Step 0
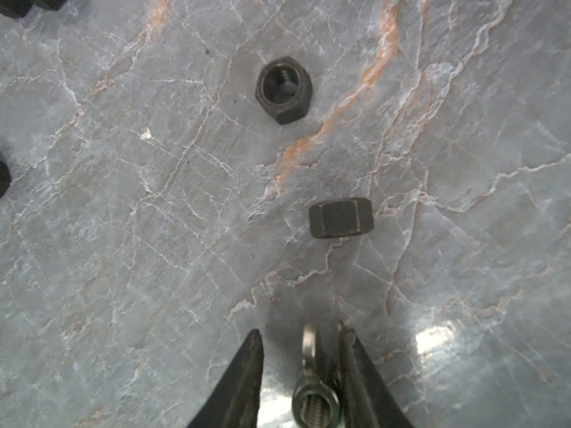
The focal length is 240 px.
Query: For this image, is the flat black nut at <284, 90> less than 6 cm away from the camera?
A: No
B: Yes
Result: A
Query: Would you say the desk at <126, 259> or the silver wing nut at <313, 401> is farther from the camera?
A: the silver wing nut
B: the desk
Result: B
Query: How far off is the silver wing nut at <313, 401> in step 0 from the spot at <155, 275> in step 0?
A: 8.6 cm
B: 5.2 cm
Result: A
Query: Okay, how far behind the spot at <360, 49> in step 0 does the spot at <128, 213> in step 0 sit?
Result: 2.6 cm
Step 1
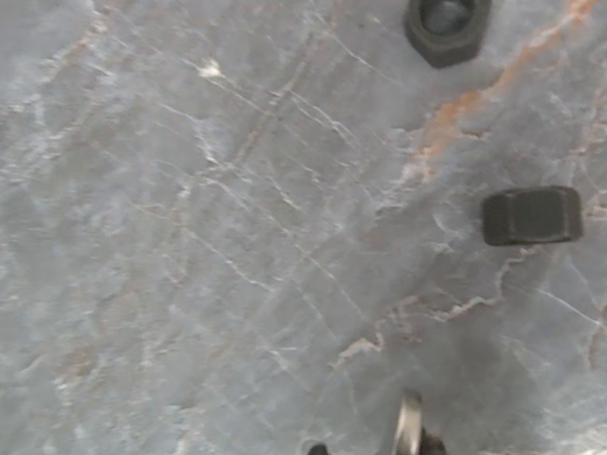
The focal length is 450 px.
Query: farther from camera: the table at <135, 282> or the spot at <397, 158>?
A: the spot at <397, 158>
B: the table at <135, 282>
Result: B
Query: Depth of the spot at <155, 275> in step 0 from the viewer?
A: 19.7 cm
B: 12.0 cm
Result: B
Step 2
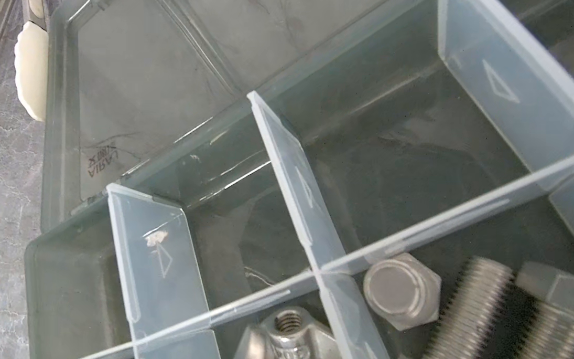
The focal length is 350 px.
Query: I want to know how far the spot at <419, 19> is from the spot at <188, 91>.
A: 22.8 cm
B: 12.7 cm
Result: B
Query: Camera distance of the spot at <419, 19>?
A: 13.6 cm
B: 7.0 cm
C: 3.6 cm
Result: A
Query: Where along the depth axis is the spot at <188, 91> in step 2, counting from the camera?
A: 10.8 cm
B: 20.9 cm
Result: B
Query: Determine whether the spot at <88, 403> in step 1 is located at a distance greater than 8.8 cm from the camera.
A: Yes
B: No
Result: A
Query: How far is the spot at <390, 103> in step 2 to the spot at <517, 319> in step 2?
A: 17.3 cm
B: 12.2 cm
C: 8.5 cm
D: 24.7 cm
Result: C
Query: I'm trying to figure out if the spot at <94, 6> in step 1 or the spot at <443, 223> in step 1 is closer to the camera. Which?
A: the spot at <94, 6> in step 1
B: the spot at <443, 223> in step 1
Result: B
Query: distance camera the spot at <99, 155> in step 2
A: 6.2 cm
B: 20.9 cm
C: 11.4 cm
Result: B
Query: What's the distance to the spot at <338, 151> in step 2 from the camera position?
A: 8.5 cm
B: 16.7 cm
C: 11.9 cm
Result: B
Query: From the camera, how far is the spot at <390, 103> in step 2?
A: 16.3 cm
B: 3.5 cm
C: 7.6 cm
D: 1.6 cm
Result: A
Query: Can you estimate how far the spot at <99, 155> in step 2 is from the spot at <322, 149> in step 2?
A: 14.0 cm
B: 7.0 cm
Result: A
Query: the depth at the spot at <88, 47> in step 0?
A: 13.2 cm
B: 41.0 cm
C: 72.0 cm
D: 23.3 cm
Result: A
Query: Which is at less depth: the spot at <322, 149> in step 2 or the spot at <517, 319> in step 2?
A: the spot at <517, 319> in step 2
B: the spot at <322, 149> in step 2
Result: A
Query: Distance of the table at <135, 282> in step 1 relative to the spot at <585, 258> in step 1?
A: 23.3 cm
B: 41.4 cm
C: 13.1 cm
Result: C
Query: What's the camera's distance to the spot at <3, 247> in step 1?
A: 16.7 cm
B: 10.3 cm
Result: A
